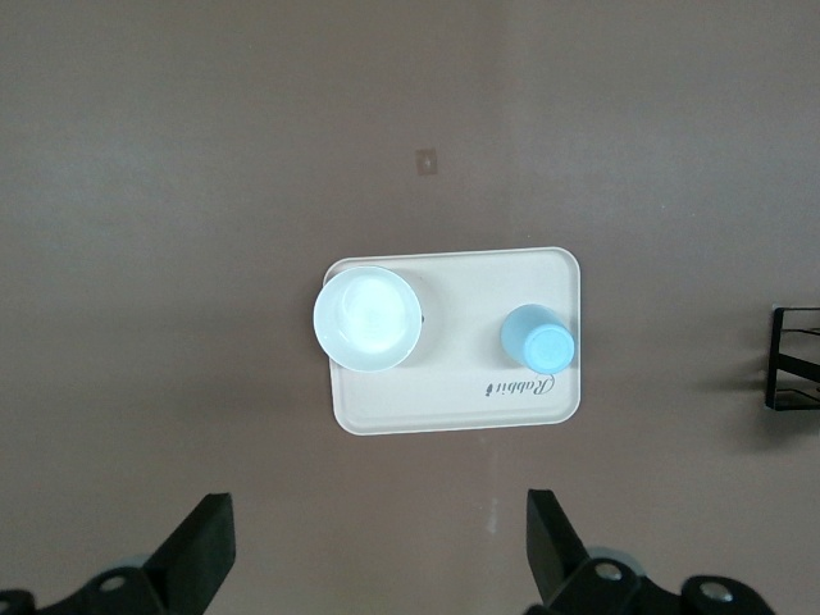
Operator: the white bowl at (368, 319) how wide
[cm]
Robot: Approx. 11.9 cm.
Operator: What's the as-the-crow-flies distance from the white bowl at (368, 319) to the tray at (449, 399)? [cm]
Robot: Approx. 14.3 cm.
